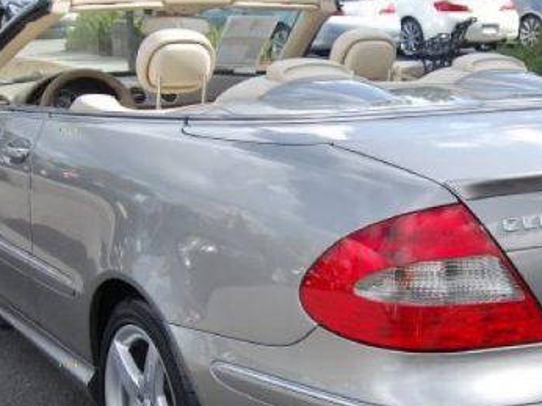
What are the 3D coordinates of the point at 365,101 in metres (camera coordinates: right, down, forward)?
(0.30, -0.32, 3.63)

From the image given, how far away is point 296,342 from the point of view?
2737 mm

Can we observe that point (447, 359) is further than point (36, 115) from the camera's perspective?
No

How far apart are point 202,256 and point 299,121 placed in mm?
521

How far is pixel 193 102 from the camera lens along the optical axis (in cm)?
514

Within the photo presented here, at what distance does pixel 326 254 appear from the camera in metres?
2.70

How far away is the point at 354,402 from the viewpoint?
2.59m

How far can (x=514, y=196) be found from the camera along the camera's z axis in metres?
2.65

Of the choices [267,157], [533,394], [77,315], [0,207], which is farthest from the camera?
[0,207]

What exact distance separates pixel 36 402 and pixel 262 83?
160cm

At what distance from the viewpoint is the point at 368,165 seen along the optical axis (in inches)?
111

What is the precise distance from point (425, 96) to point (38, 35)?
162cm

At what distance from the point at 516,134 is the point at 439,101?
649 millimetres

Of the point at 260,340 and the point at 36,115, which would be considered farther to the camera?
the point at 36,115

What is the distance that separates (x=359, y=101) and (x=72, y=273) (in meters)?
1.07

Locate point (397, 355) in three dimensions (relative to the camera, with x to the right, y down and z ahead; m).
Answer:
(0.28, 0.34, 2.58)

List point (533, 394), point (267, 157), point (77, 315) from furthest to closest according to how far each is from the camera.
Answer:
point (77, 315), point (267, 157), point (533, 394)

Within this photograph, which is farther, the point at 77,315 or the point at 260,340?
the point at 77,315

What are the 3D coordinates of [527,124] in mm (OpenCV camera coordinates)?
(706, -217, 3177)

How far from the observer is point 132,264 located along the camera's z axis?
336cm

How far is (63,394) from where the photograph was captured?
469 centimetres

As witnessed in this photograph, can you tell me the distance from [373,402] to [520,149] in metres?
0.78

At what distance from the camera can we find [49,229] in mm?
3988
